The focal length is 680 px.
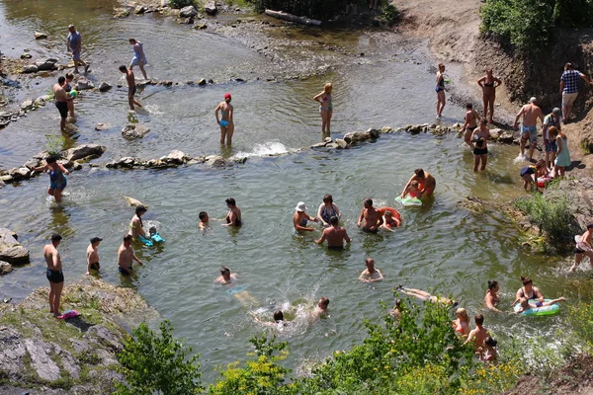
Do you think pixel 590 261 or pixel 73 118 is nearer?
pixel 590 261

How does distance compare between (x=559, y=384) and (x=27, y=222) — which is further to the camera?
(x=27, y=222)

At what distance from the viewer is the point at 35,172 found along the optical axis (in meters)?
20.7

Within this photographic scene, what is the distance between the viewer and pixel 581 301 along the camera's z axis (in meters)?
14.3

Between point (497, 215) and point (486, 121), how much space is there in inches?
243

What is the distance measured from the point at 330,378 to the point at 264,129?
46.7ft

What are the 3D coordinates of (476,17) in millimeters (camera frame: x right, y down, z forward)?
(7906, -7906, 29969)

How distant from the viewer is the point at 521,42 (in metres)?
23.0

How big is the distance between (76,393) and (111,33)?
2669cm

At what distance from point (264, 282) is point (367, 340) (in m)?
5.55

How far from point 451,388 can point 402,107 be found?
652 inches

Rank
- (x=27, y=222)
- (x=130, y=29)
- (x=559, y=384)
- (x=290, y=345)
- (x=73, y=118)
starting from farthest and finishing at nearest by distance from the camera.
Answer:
(x=130, y=29) > (x=73, y=118) > (x=27, y=222) > (x=290, y=345) > (x=559, y=384)

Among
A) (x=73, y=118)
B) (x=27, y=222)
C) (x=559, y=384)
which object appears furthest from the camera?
(x=73, y=118)

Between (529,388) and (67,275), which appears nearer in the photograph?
(529,388)

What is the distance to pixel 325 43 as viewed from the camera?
31812 millimetres

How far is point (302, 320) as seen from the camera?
1433 centimetres

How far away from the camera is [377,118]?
78.7 ft

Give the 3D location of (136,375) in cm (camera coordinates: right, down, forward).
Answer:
(-232, 260, 995)

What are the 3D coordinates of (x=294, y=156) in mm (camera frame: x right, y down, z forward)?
(-78, -1288, 21469)

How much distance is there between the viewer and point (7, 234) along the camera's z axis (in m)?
16.9

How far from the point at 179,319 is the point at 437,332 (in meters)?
6.33

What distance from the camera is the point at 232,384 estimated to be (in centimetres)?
942

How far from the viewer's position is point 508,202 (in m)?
18.3
